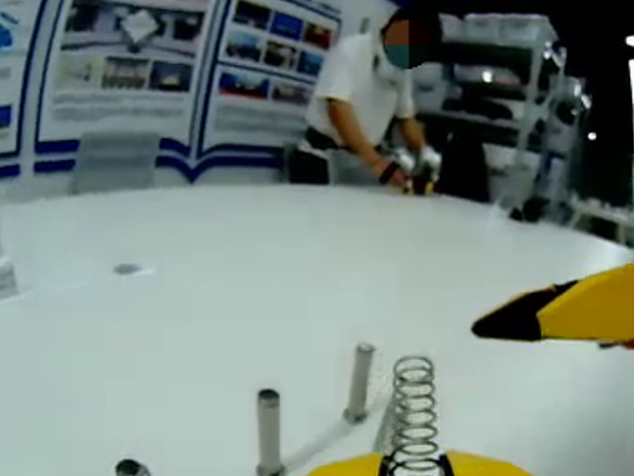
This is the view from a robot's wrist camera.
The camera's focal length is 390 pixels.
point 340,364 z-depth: 30.9 cm.
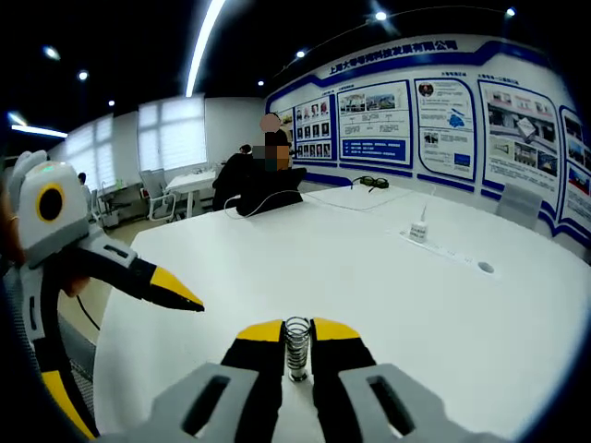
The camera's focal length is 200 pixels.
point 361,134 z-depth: 228.0 cm.
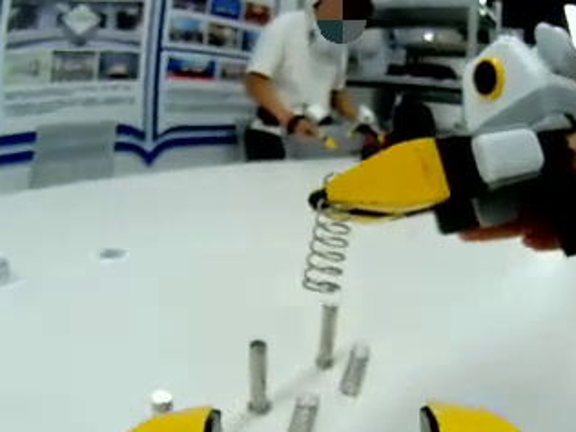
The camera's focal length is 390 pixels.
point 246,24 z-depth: 254.4 cm.
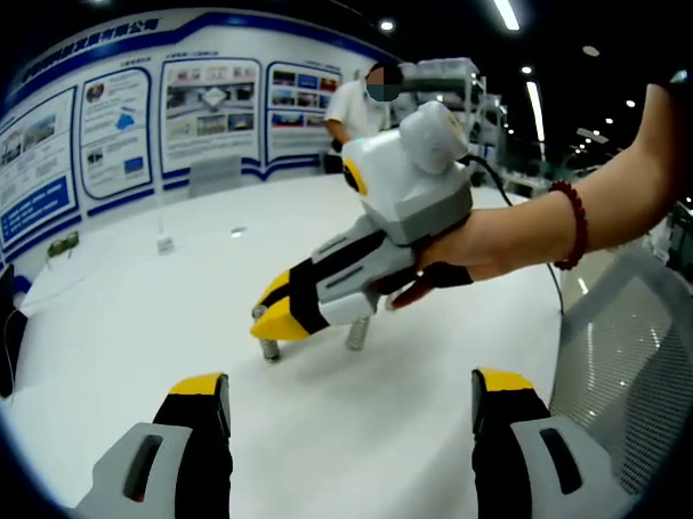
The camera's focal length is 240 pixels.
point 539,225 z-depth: 12.6 cm.
